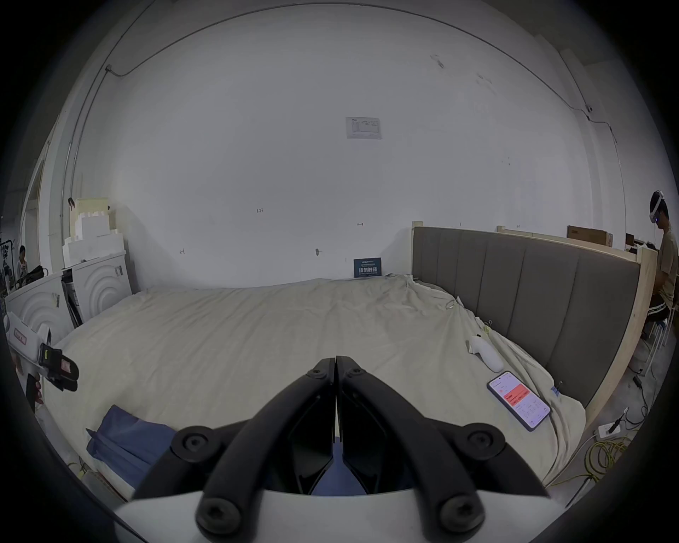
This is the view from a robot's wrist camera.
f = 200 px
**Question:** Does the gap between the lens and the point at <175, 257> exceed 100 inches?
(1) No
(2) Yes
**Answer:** 1

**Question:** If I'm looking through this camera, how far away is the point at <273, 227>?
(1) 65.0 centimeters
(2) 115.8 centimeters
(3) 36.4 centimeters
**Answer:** 2

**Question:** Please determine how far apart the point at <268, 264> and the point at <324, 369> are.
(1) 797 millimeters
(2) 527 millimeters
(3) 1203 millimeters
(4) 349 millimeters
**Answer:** 3

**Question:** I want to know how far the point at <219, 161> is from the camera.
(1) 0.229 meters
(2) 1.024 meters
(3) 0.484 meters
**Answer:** 2

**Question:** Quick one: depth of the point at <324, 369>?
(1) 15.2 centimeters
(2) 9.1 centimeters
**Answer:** 2

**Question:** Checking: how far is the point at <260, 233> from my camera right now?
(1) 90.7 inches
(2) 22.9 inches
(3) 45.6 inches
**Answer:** 3

